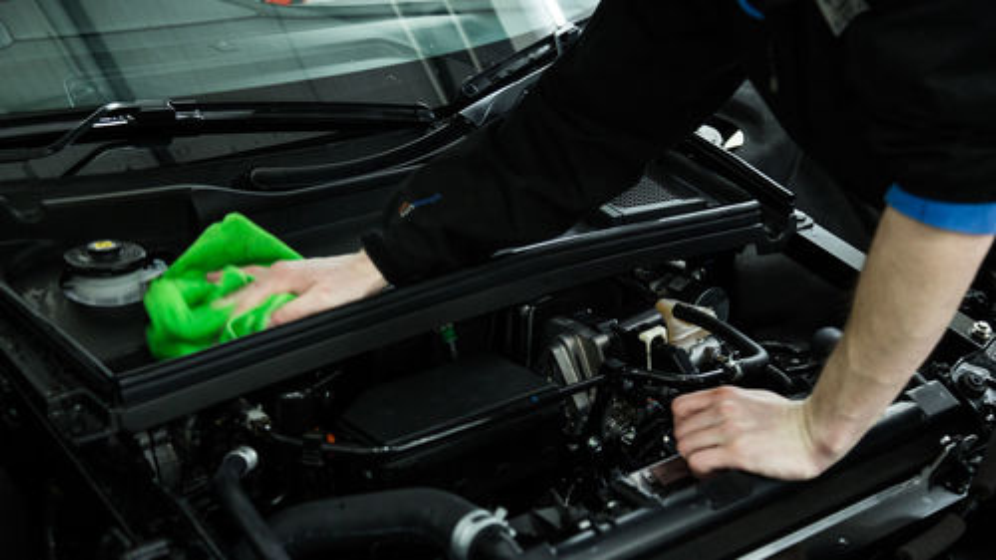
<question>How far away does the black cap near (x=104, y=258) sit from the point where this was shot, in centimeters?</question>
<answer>The black cap near (x=104, y=258) sits about 202.0 centimeters away.</answer>
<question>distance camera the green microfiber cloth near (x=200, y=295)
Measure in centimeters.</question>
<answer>Depth: 198.5 centimeters.</answer>
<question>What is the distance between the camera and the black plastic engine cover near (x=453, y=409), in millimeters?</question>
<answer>Estimated at 1954 millimeters.</answer>
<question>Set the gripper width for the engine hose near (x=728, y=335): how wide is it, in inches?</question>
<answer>It's about 0.8 inches across.</answer>
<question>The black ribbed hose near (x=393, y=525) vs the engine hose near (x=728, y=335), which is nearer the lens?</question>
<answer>The black ribbed hose, it seems.</answer>
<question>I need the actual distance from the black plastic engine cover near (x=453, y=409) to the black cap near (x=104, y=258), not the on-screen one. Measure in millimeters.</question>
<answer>Roughly 508 millimeters.</answer>
